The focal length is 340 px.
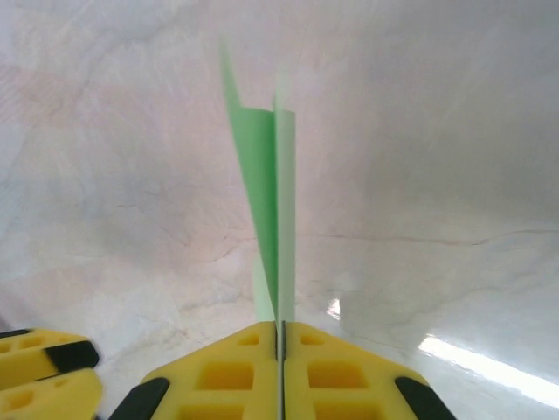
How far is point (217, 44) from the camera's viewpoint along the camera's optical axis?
0.195 meters

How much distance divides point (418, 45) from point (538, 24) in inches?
1.50

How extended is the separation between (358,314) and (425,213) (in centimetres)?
6.0

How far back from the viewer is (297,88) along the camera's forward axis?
0.559 feet

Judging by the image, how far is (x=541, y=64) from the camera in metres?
0.116

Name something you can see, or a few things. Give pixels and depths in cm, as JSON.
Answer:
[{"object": "plane", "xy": [258, 175], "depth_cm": 19.2}]

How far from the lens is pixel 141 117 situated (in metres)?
0.245

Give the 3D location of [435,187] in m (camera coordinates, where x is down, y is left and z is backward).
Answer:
(-0.010, -0.066, -0.140)

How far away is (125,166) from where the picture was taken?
264 mm

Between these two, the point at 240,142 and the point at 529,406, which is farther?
the point at 240,142

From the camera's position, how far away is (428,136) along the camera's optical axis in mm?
139

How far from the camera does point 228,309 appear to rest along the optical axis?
0.723 feet

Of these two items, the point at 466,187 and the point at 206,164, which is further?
the point at 206,164

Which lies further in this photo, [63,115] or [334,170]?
[63,115]

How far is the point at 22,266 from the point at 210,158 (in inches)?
14.06

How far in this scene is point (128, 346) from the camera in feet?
0.977

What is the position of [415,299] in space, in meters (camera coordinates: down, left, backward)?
(0.039, -0.062, -0.151)

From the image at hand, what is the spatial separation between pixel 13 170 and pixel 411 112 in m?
0.437
